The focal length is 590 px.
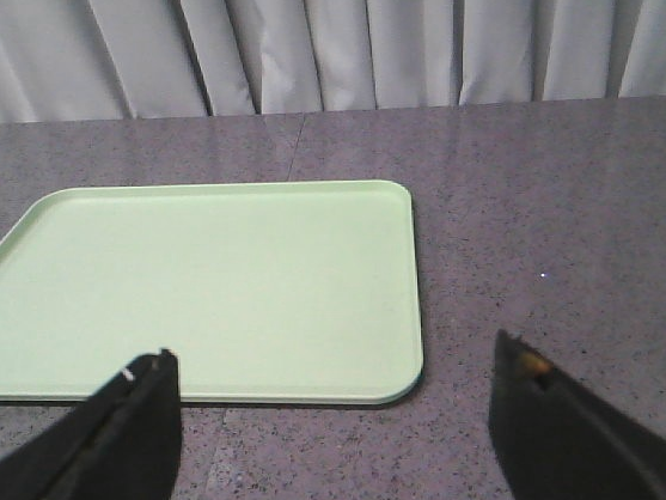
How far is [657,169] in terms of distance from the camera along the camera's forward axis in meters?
0.58

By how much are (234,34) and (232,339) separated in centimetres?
44.3

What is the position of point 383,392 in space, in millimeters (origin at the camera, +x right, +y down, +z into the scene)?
(32, 90, 377)

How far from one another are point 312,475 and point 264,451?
0.03 m

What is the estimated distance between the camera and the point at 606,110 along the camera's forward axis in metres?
0.69

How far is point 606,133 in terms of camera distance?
651 mm

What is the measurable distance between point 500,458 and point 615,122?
651mm

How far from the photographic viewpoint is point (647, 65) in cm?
69.0

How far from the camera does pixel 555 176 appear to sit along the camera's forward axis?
58.8 cm

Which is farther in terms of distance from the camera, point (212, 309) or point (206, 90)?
point (206, 90)

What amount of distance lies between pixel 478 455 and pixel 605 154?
15.47 inches

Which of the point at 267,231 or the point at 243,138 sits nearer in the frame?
the point at 267,231

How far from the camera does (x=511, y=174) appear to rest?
23.47 inches

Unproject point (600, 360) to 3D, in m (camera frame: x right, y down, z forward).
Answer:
(0.177, 0.073, 0.399)

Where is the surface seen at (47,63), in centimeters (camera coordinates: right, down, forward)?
(-36.8, -24.0, 75.0)

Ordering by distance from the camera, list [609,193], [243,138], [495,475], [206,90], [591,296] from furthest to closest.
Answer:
[206,90]
[243,138]
[609,193]
[591,296]
[495,475]

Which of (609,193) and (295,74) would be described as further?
(295,74)

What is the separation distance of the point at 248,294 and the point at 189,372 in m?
0.08

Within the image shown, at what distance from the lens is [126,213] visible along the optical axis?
22.88 inches

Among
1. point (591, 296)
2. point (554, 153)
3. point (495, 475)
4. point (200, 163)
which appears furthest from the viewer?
point (200, 163)

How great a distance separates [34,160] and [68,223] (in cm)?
18.2

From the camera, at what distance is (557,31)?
680 mm

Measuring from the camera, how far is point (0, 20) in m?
0.72
